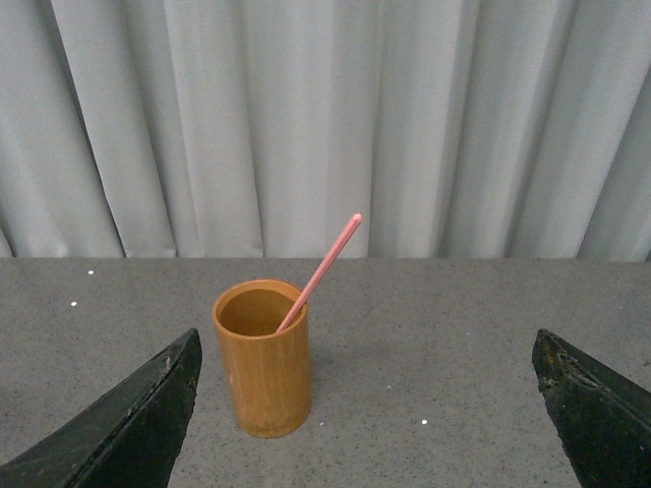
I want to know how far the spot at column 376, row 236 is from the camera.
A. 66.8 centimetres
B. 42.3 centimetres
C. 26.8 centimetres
A.
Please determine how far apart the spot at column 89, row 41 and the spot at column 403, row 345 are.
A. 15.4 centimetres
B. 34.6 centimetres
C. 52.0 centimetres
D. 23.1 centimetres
C.
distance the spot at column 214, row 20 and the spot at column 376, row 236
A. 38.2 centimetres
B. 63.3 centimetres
A.
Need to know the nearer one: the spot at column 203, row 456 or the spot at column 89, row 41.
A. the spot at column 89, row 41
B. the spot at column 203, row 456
B.
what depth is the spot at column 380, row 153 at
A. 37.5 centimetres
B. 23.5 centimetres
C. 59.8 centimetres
C.
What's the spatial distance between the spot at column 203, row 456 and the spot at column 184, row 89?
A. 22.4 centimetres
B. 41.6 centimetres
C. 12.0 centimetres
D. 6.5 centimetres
B.
